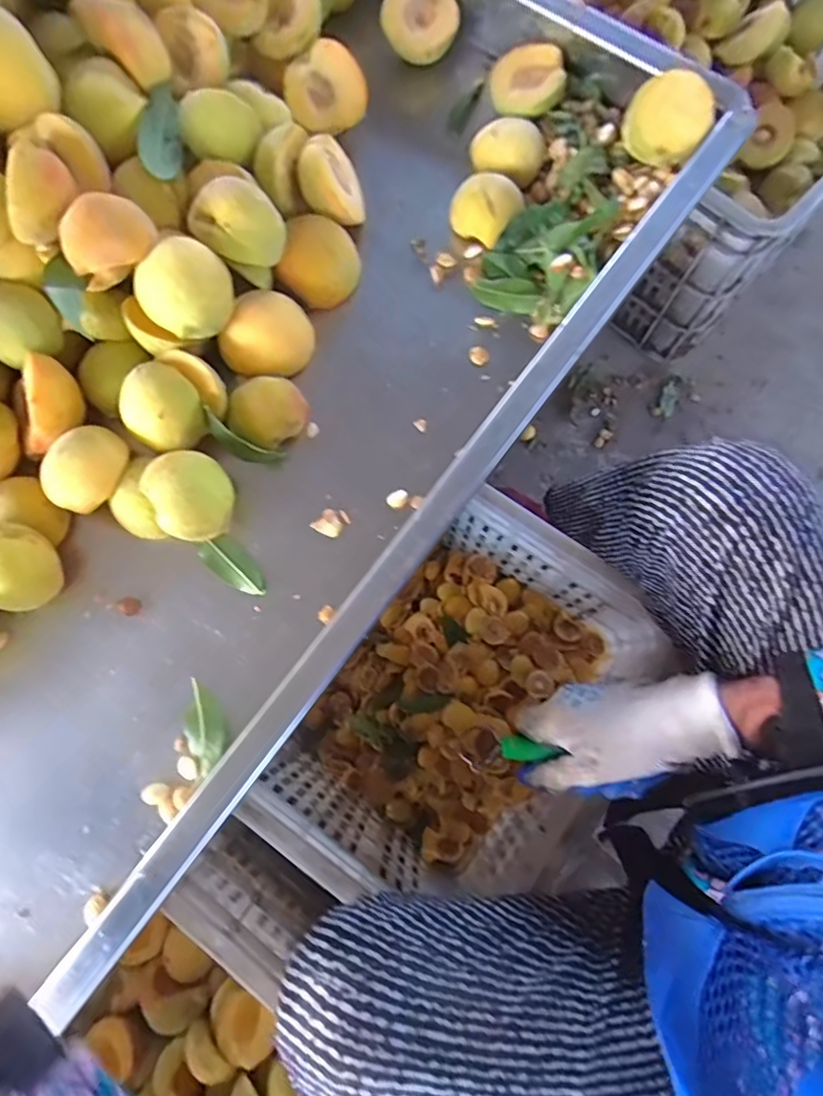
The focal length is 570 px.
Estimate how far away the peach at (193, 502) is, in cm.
38.5
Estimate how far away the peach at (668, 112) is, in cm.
41.0
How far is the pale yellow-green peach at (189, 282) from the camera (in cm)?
38.0
